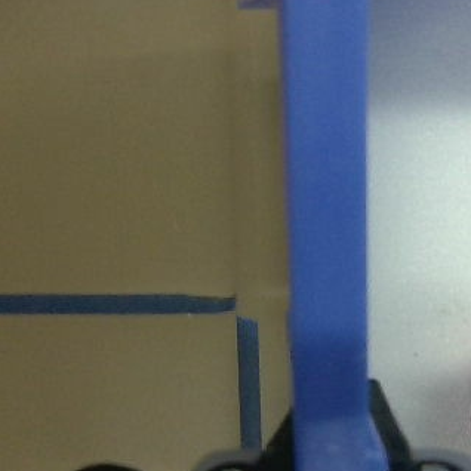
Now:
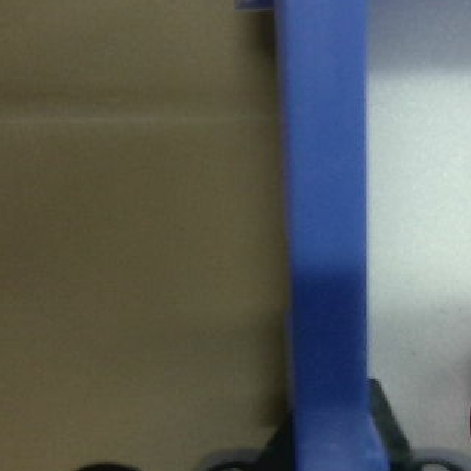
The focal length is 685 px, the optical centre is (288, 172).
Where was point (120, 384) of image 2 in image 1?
[58, 2]
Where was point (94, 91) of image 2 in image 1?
out of view
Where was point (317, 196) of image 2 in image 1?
moved
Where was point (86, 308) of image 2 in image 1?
out of view
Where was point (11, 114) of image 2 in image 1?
out of view
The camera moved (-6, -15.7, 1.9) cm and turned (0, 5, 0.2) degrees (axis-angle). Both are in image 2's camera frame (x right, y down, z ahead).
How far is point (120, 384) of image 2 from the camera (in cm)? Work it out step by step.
Match in image 1: (58, 2)
Lens distortion: small
With the camera's turn undone = (58, 2) rotated by (0, -5, -0.2) degrees = (-11, -3)
Shift in y = -3 − 384 = -387 px
Pixels from centre = -3 − 172 = -175 px
Depth = (focal length × move down − pixels from centre × move ahead) ÷ shift = (685 × (-15.7) − (-175) × 1.9) ÷ (-387) = (-10754.5 − (-332.5)) ÷ (-387) = -10422 ÷ (-387) = 26.9 cm
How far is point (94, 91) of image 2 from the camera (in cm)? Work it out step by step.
Match in image 1: out of view, so can't triangulate
Depth ≈ 25.0 cm
